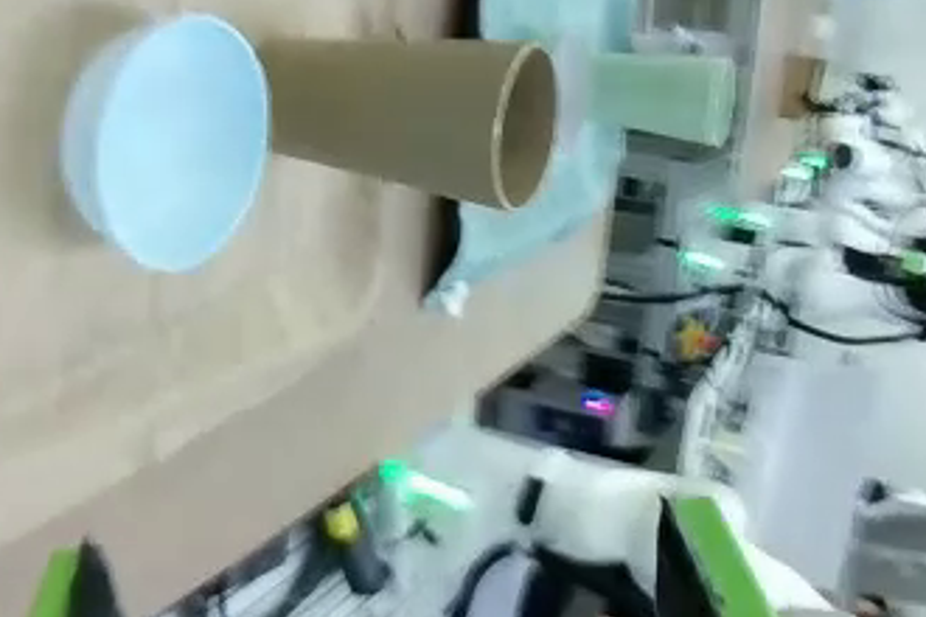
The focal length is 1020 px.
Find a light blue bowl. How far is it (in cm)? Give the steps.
Position in the image: (164, 133)
Edge pixels: (165, 21), (165, 270)
Apparent size = 270 - 21 = 249 px
Physical size ≈ 11.0 cm
Depth = focal length * physical size / apparent size = 1020 * 11.0 / 249 = 45.1 cm
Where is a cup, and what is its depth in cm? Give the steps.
Position in the image: (444, 119)
Edge pixels: (406, 43), (406, 183)
Apparent size = 183 - 43 = 140 px
Physical size ≈ 7.0 cm
Depth = focal length * physical size / apparent size = 1020 * 7.0 / 140 = 51.0 cm
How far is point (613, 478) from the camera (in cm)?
112.3
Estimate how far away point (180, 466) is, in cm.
56.0
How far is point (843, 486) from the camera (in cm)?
255.4
